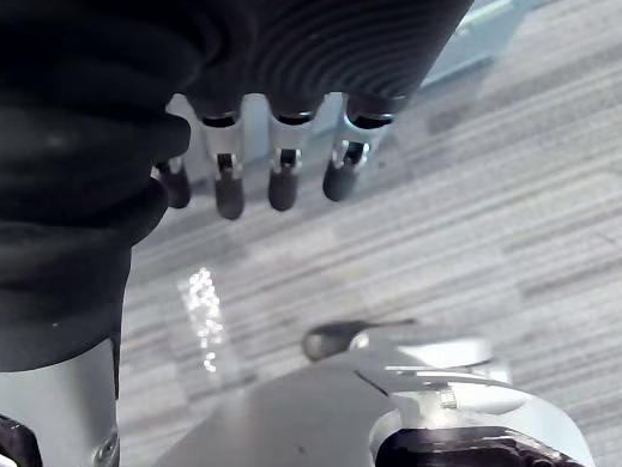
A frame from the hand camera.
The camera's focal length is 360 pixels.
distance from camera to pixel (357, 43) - 68 millimeters.
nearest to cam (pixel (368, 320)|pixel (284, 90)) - Pixel (284, 90).
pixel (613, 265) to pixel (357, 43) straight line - 600 millimeters.
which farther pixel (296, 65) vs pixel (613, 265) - Pixel (613, 265).
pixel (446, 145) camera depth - 546 millimeters.
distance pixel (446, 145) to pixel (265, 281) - 328 millimeters.
